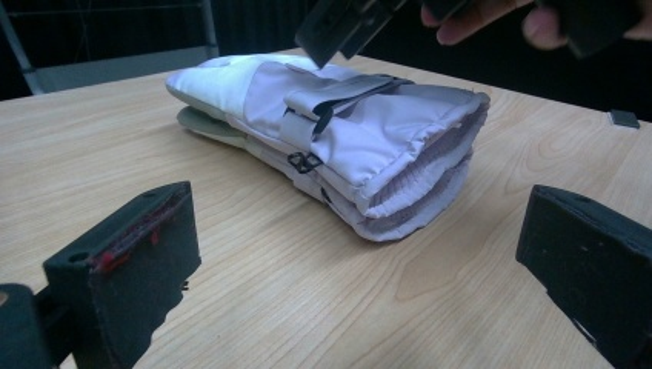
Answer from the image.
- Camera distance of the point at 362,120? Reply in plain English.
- That's 18.3 cm.
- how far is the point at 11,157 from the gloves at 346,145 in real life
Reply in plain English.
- I'd say 28.5 cm.
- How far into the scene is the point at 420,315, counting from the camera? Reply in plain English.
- Roughly 15.1 cm from the viewpoint.
